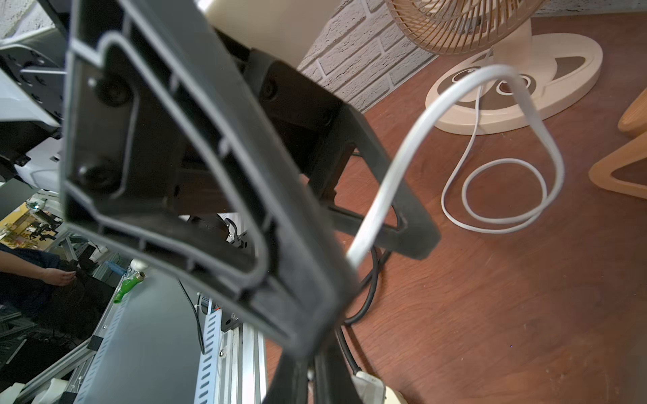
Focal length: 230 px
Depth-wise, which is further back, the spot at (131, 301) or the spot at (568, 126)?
spot at (131, 301)
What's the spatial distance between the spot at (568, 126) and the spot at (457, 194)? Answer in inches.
5.5
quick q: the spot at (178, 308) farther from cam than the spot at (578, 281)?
Yes
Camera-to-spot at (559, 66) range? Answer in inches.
11.8
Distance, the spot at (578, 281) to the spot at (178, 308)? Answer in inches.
24.4
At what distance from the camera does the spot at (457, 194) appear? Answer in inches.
11.7
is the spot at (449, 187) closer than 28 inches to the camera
Yes
